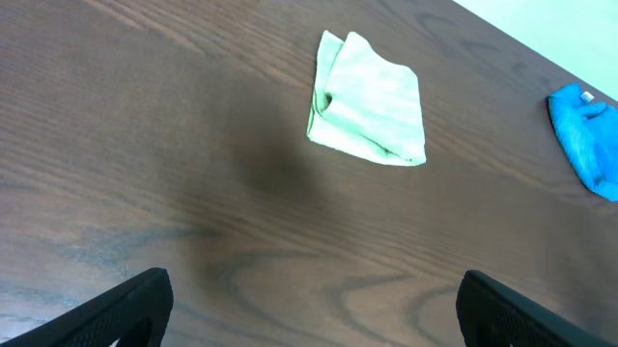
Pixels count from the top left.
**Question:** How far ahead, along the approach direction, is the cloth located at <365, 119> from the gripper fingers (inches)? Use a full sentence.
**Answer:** The cloth located at <365, 119> lies ahead of the gripper tips, along the gripper axis, by 10.8 inches.

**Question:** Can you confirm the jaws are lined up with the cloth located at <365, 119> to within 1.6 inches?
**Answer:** no

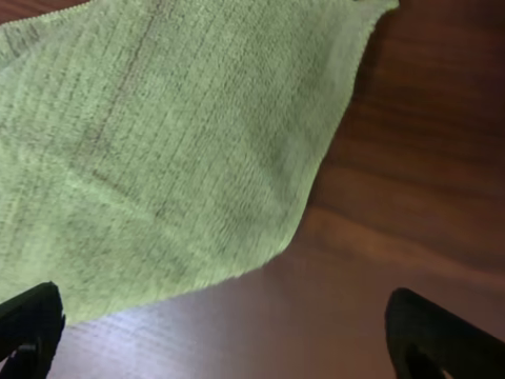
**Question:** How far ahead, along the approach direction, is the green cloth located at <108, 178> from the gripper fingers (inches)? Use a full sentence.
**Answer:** The green cloth located at <108, 178> lies ahead of the gripper tips, along the gripper axis, by 4.6 inches.

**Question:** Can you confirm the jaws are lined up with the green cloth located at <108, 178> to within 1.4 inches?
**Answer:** no

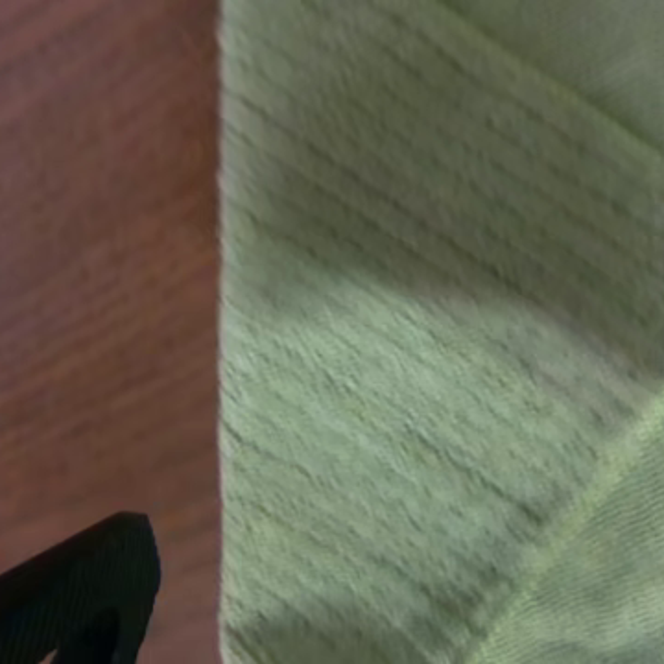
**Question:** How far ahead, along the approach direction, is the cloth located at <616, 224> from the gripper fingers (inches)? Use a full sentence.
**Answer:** The cloth located at <616, 224> lies ahead of the gripper tips, along the gripper axis, by 3.1 inches.

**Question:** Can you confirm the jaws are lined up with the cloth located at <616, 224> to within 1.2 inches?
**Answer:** no

